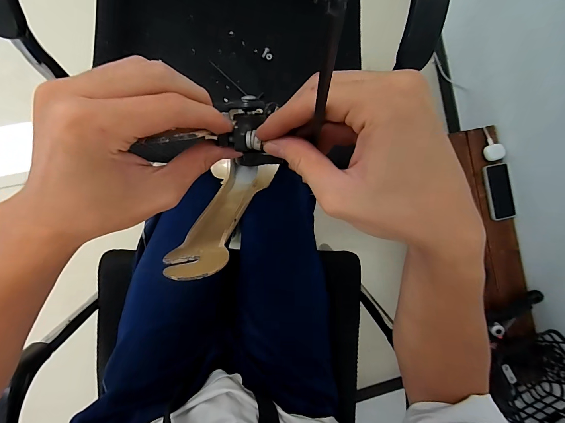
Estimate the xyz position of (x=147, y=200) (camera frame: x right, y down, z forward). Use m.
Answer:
(-0.080, -0.007, 0.170)

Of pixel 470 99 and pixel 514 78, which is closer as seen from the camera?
pixel 514 78

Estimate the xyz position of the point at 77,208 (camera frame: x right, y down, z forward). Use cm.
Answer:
(-10.8, -0.2, 15.1)

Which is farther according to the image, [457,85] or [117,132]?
[457,85]

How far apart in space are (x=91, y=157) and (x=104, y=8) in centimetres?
51.5

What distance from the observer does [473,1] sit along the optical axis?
853 mm

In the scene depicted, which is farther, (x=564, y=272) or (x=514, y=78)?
(x=514, y=78)

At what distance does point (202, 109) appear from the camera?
0.163 metres

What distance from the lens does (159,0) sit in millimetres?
485

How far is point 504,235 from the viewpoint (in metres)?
0.871

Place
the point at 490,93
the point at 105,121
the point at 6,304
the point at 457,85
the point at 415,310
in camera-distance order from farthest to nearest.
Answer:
the point at 457,85 → the point at 490,93 → the point at 415,310 → the point at 6,304 → the point at 105,121

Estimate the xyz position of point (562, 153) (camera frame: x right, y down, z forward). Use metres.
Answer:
(0.597, -0.125, 0.615)

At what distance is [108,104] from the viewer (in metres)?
0.131

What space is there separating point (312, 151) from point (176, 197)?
8.9 cm

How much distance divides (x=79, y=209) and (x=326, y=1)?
558mm

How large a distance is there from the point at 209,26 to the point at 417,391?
0.600m

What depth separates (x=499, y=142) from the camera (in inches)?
33.61

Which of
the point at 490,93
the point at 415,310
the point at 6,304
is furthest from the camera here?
the point at 490,93

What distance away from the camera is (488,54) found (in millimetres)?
834

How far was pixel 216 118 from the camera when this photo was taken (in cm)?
17.2

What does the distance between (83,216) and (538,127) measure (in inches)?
36.47

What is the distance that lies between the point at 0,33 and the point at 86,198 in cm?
34.3

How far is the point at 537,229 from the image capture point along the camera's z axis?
0.747 meters
